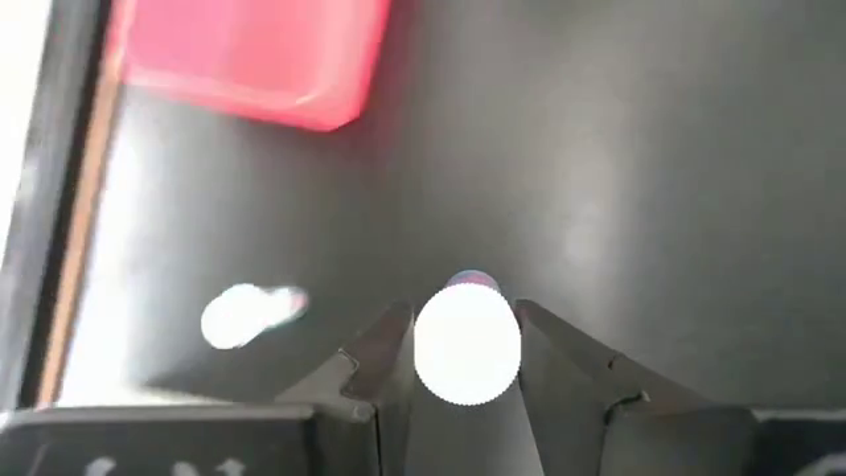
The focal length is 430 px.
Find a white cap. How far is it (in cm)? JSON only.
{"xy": [465, 328], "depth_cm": 10.2}
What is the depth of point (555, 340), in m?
0.08
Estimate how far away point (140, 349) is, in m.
0.30
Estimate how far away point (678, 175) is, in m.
0.25
